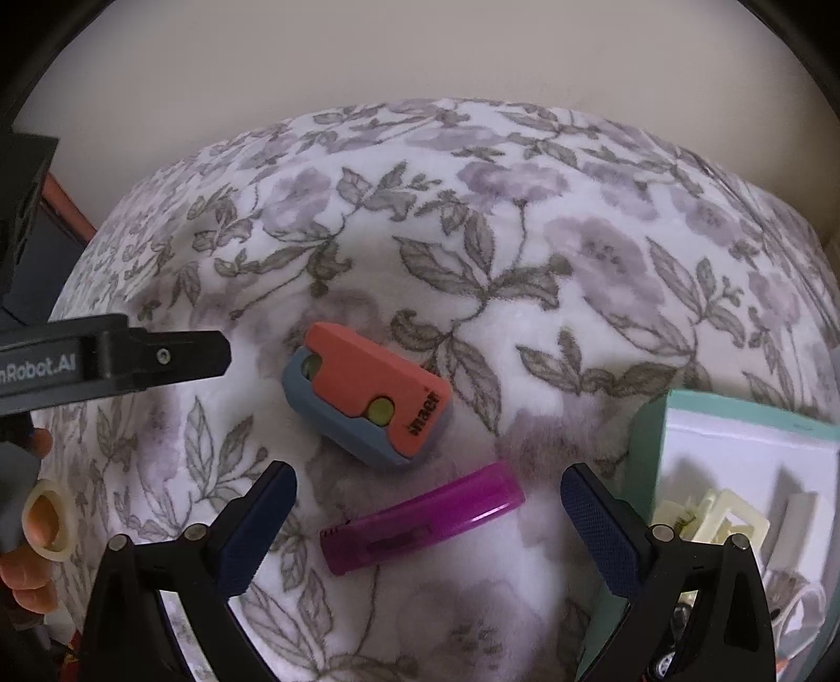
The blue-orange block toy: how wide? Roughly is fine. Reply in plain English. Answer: Around 42 millimeters, I'd say.
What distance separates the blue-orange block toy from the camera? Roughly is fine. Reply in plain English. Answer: Roughly 120 millimeters.
